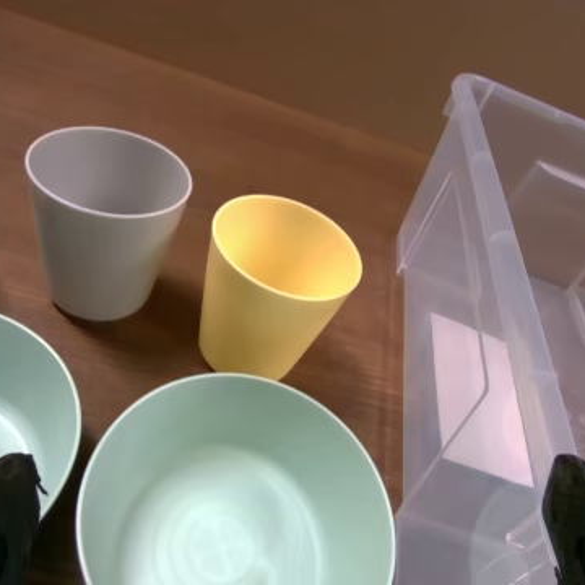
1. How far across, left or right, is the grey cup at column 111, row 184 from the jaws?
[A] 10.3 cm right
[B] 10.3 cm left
B
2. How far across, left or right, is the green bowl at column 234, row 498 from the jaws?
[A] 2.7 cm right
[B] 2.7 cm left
B
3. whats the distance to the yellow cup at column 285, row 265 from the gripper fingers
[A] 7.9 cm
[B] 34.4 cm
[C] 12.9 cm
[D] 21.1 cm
D
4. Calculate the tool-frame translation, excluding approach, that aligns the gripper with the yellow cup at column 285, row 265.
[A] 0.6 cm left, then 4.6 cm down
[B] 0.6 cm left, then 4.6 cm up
A
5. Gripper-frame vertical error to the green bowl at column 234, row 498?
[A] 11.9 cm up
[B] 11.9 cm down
B
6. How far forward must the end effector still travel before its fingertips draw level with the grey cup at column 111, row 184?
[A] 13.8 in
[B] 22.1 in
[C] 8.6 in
C
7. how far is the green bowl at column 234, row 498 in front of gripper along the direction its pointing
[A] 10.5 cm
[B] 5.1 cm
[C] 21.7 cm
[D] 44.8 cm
A
